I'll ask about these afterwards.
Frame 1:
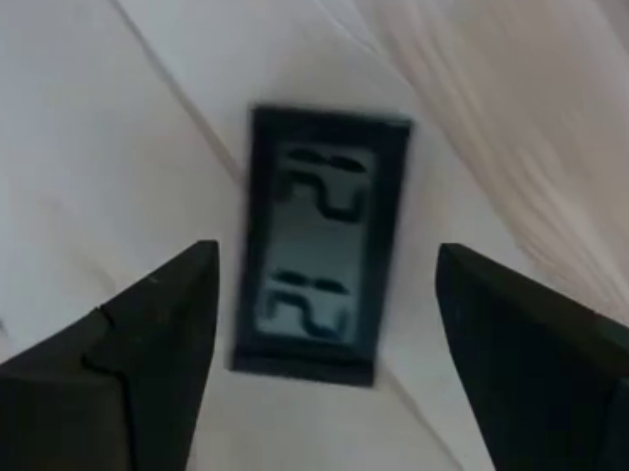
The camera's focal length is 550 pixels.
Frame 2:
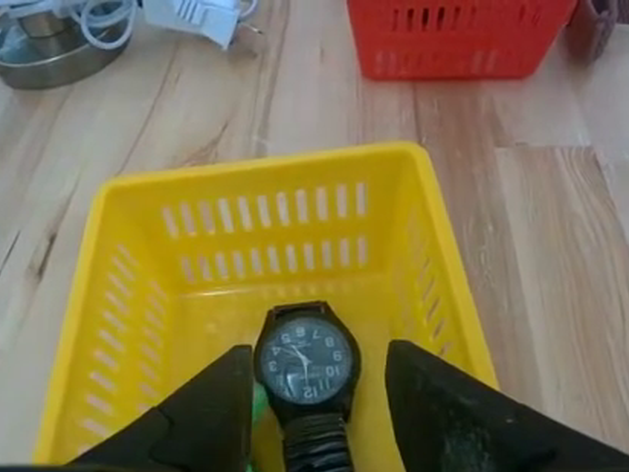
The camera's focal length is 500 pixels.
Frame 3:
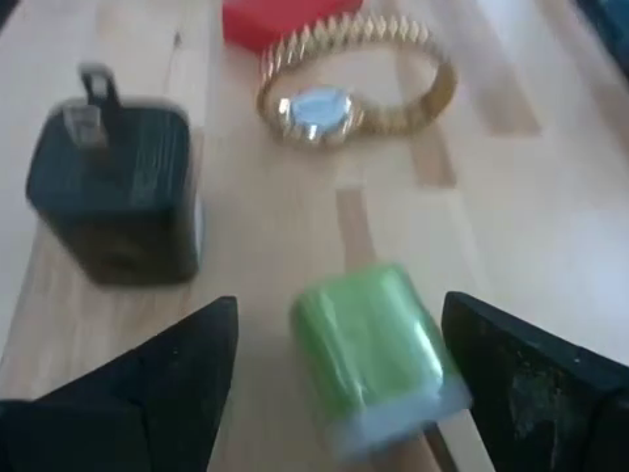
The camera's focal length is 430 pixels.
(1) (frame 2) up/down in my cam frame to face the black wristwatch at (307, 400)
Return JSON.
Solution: {"estimate": "down"}
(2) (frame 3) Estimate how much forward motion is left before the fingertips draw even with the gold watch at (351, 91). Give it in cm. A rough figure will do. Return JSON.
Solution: {"estimate_cm": 8}
